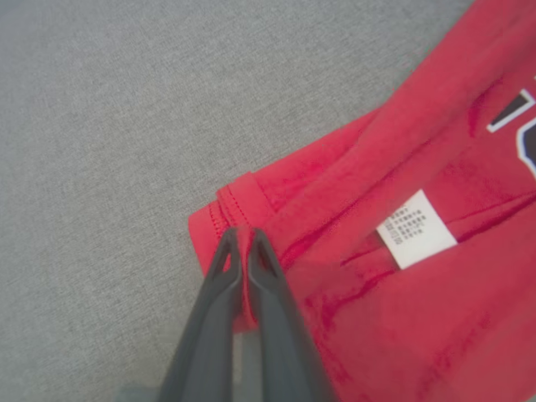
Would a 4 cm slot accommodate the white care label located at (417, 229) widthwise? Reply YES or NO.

YES

